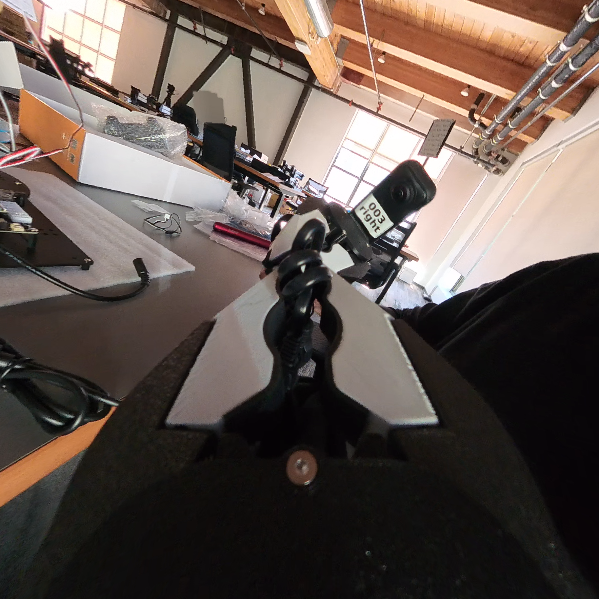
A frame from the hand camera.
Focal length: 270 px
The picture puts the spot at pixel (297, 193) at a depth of 3.0 m.
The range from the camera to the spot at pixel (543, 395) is 0.2 m.
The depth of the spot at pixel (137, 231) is 0.4 m.
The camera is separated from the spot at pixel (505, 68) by 3.5 m.
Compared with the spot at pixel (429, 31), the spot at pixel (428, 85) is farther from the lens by 0.9 m.
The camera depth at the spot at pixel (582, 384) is 0.2 m.
